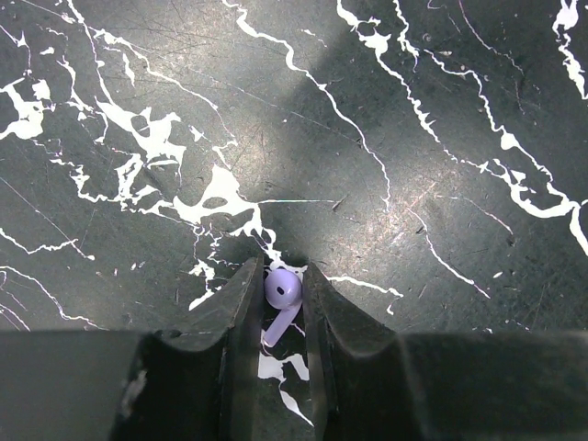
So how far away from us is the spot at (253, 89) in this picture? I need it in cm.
Roughly 14.6 centimetres
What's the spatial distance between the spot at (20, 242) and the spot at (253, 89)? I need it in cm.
Roughly 11.4 centimetres
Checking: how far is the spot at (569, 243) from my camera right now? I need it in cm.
Roughly 15.6 centimetres
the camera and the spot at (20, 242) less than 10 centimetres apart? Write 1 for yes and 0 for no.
0
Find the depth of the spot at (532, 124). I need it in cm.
Roughly 15.1 centimetres
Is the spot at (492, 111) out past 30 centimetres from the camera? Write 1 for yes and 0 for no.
0
